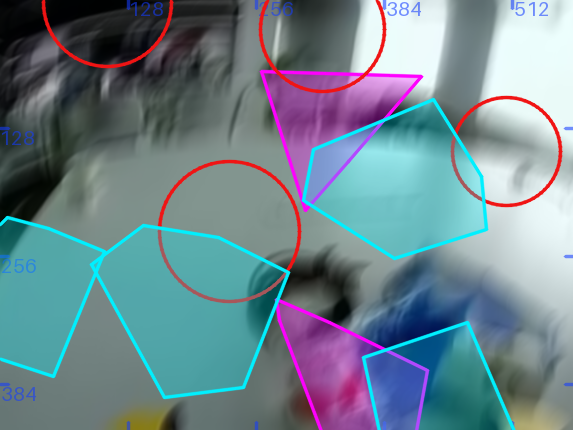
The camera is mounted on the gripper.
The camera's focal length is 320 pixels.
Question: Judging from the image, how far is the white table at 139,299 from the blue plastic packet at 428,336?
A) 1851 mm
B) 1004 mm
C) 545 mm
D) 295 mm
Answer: D) 295 mm

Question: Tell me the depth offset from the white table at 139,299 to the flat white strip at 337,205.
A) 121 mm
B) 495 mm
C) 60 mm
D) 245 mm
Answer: D) 245 mm

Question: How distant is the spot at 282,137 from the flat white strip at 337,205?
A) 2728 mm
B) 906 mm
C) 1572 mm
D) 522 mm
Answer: D) 522 mm

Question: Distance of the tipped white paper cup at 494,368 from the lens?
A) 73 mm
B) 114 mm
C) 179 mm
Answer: C) 179 mm

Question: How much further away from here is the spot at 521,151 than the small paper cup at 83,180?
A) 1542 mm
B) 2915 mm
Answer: A) 1542 mm

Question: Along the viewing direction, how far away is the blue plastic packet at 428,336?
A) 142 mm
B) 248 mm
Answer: B) 248 mm

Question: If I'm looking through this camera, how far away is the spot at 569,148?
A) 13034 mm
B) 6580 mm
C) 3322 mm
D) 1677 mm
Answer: D) 1677 mm

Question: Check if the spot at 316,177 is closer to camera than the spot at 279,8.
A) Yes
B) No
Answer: A) Yes

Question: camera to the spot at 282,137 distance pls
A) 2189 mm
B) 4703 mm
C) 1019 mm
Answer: C) 1019 mm

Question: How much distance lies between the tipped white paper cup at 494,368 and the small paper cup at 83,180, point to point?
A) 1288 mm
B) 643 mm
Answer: B) 643 mm

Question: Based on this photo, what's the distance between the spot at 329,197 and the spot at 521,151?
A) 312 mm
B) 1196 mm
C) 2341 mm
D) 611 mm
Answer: C) 2341 mm

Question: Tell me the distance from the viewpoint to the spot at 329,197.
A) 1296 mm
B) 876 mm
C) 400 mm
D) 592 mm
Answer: D) 592 mm

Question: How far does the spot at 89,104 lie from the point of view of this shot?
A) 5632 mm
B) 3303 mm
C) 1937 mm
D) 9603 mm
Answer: C) 1937 mm

